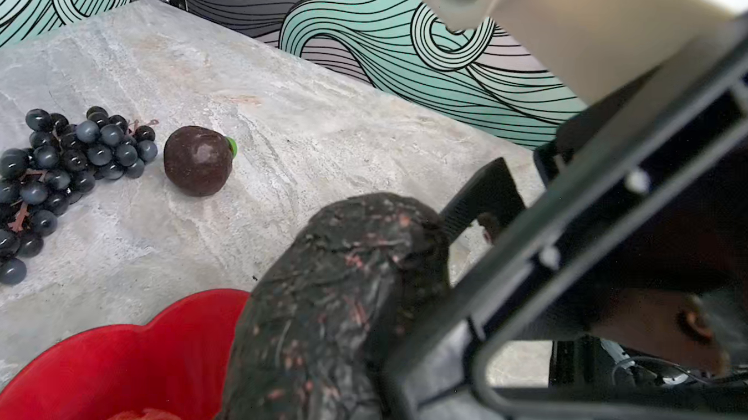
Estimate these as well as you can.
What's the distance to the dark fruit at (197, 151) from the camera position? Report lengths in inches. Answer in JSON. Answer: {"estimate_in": 12.8}
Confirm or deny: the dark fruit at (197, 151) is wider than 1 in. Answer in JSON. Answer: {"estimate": true}
